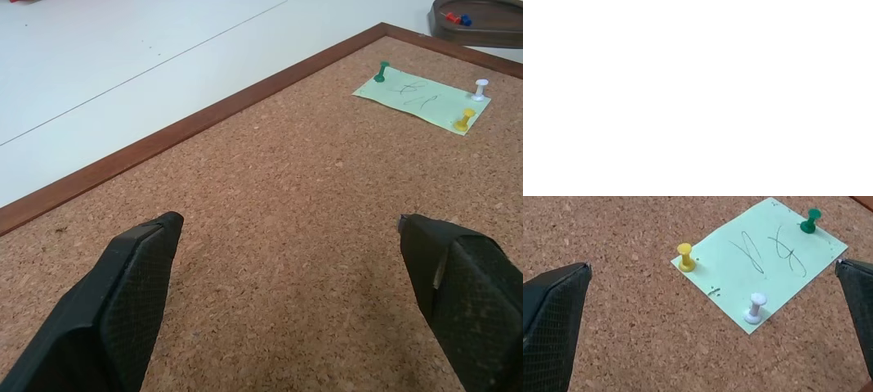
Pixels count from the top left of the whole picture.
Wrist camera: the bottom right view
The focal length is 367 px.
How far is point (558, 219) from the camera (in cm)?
18.9
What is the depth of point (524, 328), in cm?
6.7
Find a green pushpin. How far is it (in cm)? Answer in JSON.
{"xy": [812, 219], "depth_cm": 18.1}
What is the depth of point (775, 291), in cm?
16.2
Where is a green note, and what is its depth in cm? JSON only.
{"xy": [761, 264], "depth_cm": 17.1}
